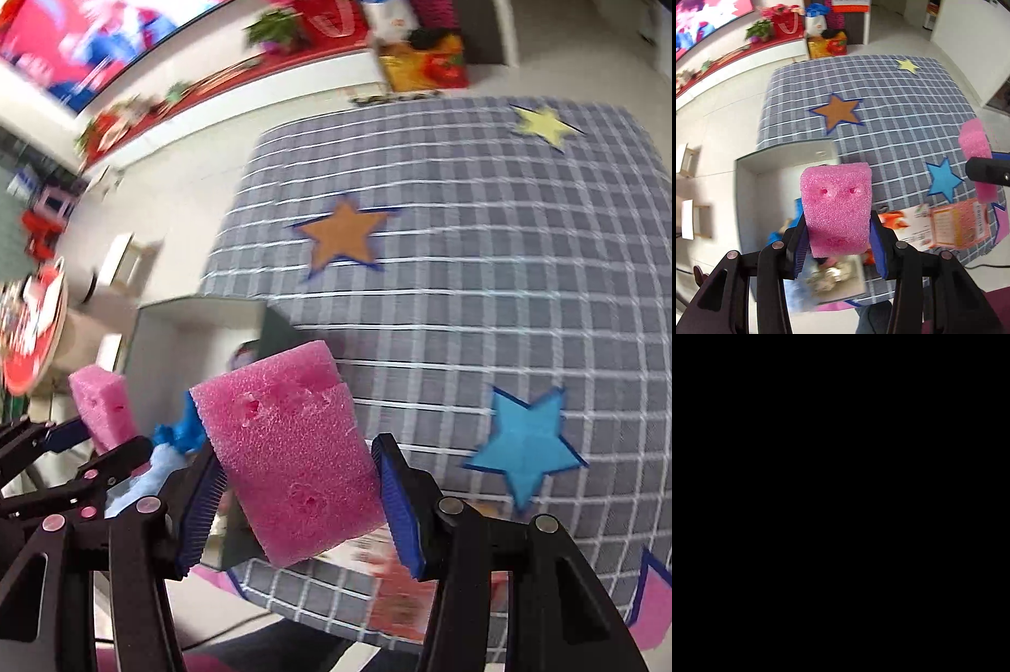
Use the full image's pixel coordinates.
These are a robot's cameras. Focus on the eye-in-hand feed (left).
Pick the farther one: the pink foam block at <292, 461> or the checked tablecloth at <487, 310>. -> My answer is the checked tablecloth.
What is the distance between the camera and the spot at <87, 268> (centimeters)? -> The depth is 172 cm.
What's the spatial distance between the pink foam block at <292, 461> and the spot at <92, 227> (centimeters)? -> Approximately 295 cm.
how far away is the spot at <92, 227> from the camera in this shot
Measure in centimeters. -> The depth is 211 cm.
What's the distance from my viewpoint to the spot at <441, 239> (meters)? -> Its depth is about 0.38 m.
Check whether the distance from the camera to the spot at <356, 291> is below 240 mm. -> no
